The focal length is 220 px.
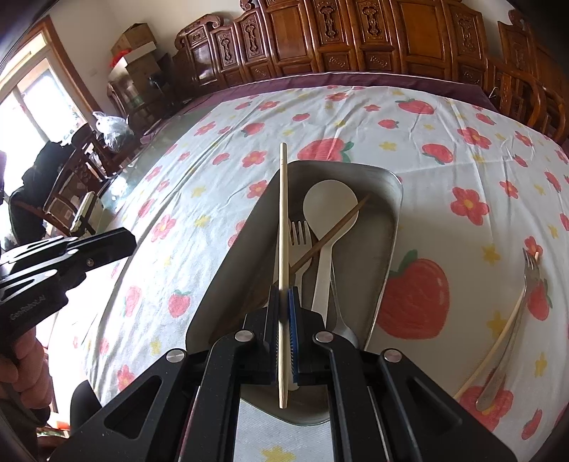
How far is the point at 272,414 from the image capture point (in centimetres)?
9.8

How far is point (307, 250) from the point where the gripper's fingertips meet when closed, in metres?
0.08

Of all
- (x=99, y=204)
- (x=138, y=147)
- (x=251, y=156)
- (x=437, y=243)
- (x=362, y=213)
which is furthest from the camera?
(x=138, y=147)

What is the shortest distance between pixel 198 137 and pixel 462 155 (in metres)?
0.57

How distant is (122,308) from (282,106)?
0.52 meters

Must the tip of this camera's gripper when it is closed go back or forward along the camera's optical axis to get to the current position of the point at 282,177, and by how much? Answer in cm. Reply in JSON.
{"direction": "forward", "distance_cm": 2.8}

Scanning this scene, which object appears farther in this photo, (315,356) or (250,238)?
(250,238)

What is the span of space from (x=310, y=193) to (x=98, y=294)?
40.2cm

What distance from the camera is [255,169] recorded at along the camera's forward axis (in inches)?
12.65

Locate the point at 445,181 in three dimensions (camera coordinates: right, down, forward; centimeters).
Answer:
(20.0, -7.2, 21.0)

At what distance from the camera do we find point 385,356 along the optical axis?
6.5 cm

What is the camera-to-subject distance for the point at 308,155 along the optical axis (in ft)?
1.00

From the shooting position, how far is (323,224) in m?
0.20

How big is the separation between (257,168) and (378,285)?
0.24 m

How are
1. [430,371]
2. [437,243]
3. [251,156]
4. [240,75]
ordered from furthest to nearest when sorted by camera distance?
[240,75] → [251,156] → [437,243] → [430,371]

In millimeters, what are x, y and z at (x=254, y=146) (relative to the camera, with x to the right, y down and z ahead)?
(-52, -167, 365)

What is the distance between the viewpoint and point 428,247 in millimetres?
178

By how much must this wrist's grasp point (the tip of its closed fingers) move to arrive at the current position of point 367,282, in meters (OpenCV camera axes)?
(0.073, 0.001, 0.053)

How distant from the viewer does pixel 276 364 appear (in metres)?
0.07

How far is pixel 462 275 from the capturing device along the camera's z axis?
15.1cm

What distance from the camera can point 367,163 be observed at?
0.26m

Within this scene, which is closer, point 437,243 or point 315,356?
point 315,356

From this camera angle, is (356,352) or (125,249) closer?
(356,352)

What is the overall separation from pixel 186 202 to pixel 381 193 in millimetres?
291

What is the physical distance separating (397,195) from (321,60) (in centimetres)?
114.4

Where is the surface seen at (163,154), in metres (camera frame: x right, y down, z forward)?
(-0.341, -0.243, 0.523)

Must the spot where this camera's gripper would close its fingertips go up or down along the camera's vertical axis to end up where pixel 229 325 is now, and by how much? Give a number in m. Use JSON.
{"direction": "down", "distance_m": 0.039}
